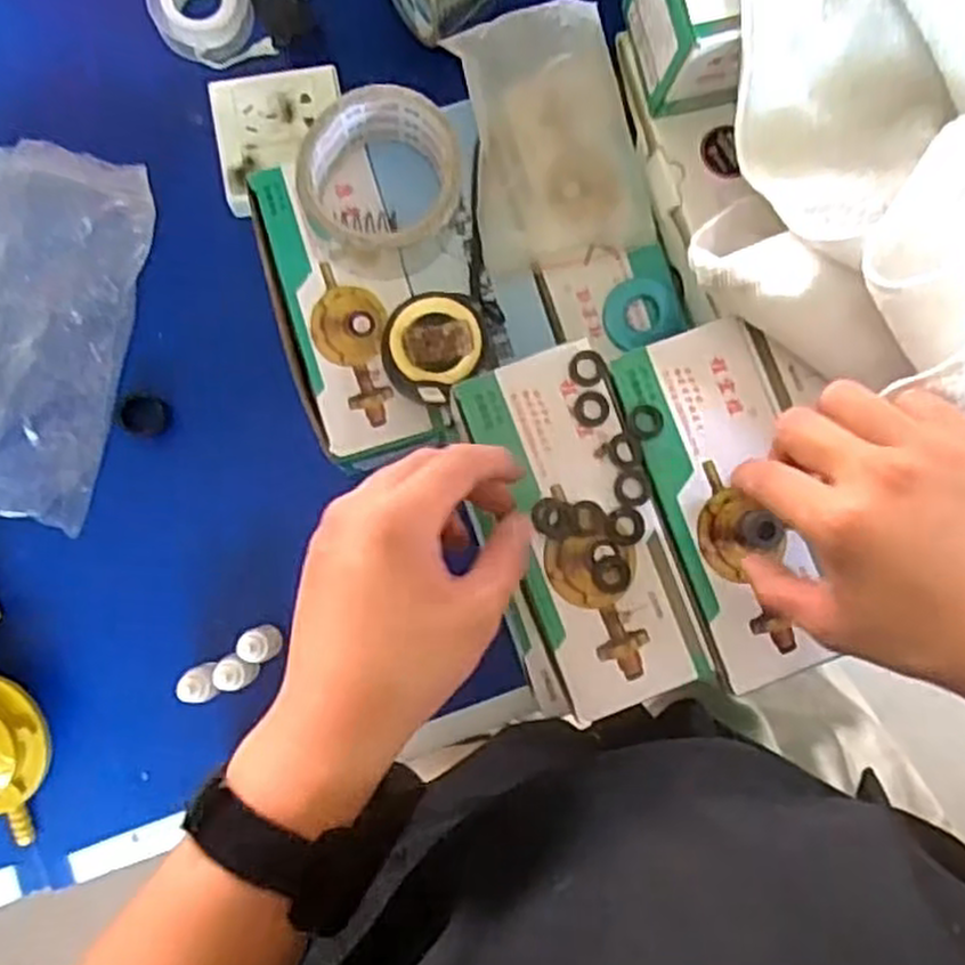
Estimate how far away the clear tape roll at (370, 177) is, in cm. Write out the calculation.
Edge pixels: (379, 84), (381, 277)
Actual size ≈ 10.9 cm
Size in the image = √((381 - 379)² + (277 - 84)²) = 193 px
Focal length ≈ 870 px
Depth = focal length · actual size / size in the image = 870 · 10.9 / 193 = 49.1 cm
